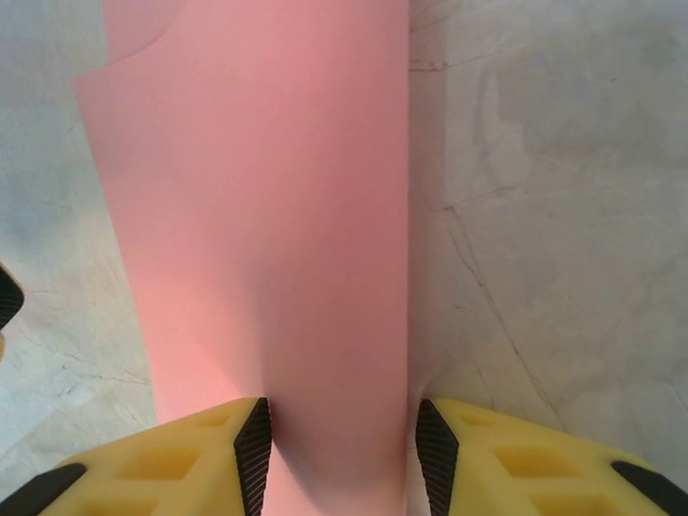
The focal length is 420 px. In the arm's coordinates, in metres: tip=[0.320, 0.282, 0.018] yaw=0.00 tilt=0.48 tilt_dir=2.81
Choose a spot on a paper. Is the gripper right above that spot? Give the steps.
Paper: at (258, 215)
Spot straight below the gripper: (354, 406)
Offset right in the image ≈ -0.023 m
Offset up in the image ≈ 0.043 m
Image right, in the arm's axes = (cos(yaw), sin(yaw)) = (cos(0.00), sin(0.00)) = (1.000, 0.000)
Image up, in the arm's axes = (-sin(yaw), cos(yaw)) = (0.000, 1.000)
Move = offset right × image right + offset up × image up = -0.023 × (1.000, 0.000) + 0.043 × (0.000, 1.000) = (-0.023, 0.043) m
Target = tip + move = (0.320, 0.282) + (-0.023, 0.043) = (0.297, 0.325) m
Length of the move = √((-0.023)² + 0.043²) = 0.049 m
Lined up (within 0.02 m)? 0.049 ≥ 0.02, so no
